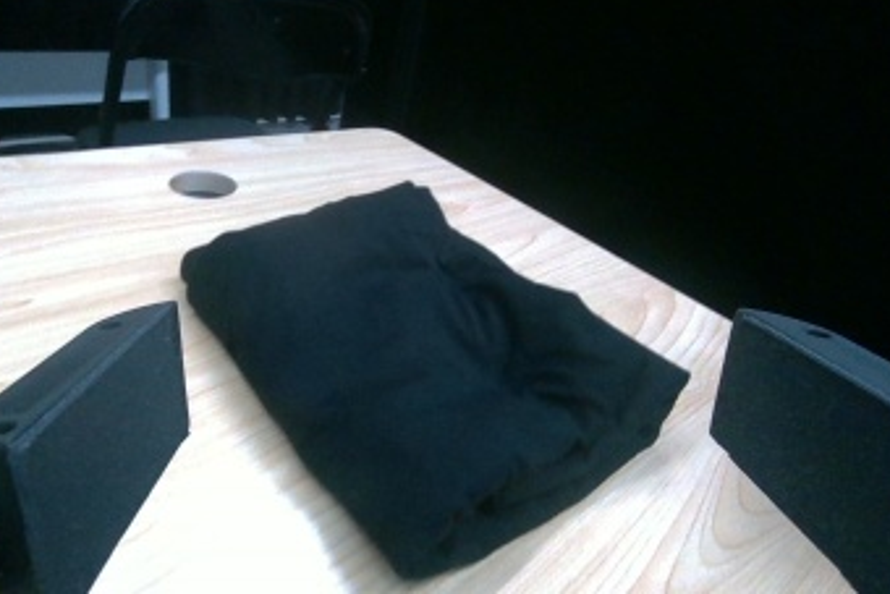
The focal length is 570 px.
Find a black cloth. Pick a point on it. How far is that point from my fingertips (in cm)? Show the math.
Where the fingertips would meet: pixel (438, 318), depth ≈ 11.4 cm
Black cloth: pixel (462, 399), depth ≈ 23.7 cm
Forward = object depth - fingertip depth = 23.7 - 11.4 = 12.3 cm
Right of the fingertips ≈ 2.0 cm
Down from the fingertips ≈ 4.2 cm
Straight-line distance = sqrt(forward^2 + right^2 + down^2) = sqrt(12.3^2 + 2.0^2 + 4.2^2) = 13.2 cm
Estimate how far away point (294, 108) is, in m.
2.383
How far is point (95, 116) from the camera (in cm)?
194.2
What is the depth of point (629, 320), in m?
0.375
